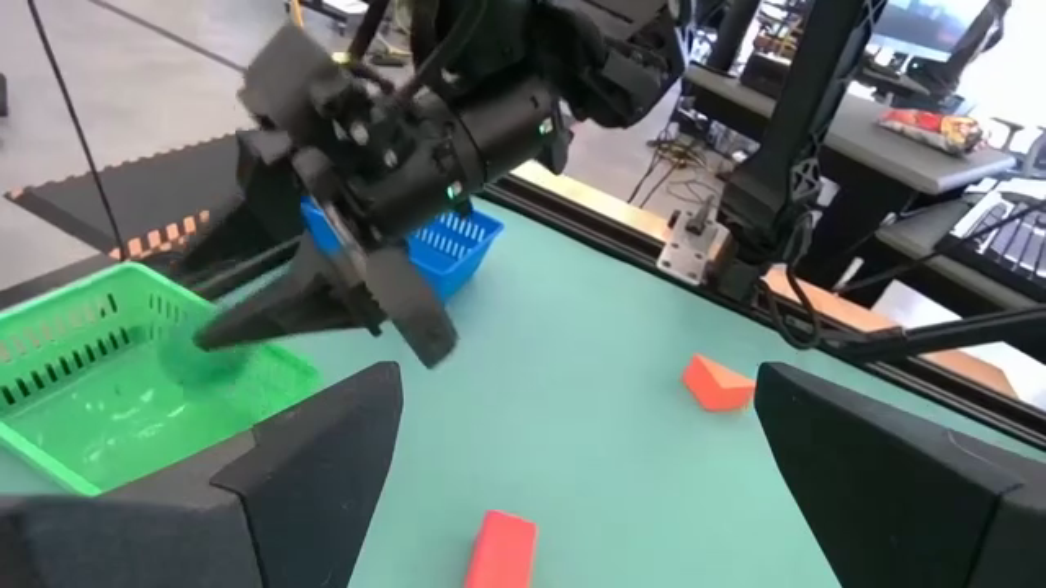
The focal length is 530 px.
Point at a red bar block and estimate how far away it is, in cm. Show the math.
Pixel: (507, 539)
Opposite edges: (474, 548), (533, 557)
Apparent size = sqrt((533 - 474)^2 + (557 - 548)^2) = 60 px
Physical size: about 3.2 cm
Depth = focal length * physical size / apparent size = 530 * 3.2 / 60 = 28.3 cm
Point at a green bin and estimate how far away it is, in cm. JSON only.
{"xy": [121, 400], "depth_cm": 31.7}
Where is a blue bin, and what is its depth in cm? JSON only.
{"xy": [448, 245], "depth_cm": 52.0}
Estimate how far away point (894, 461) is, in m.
0.070
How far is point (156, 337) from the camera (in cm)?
34.7
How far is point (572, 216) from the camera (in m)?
0.649
